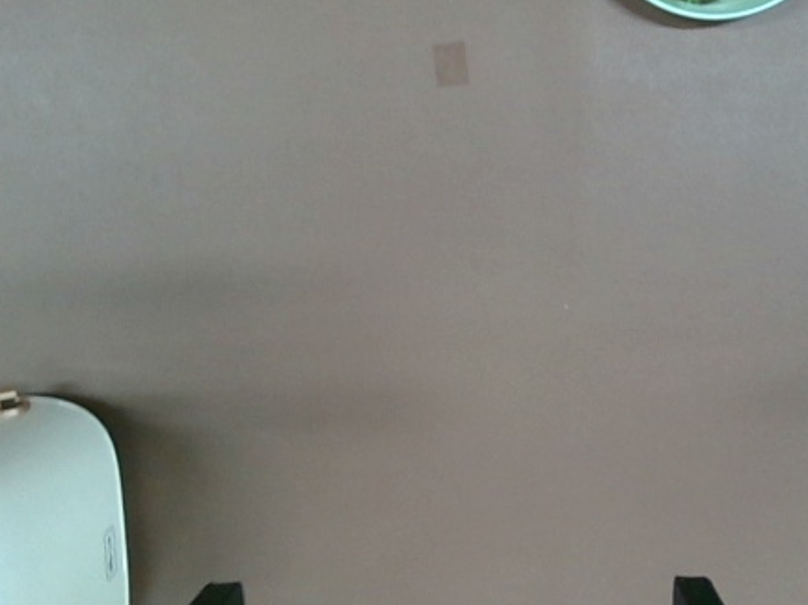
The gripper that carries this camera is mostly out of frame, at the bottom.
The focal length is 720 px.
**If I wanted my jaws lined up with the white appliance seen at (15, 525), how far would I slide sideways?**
left: 302 millimetres

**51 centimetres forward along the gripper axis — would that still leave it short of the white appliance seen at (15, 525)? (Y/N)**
N

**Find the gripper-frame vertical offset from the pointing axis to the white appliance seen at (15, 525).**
down: 93 millimetres

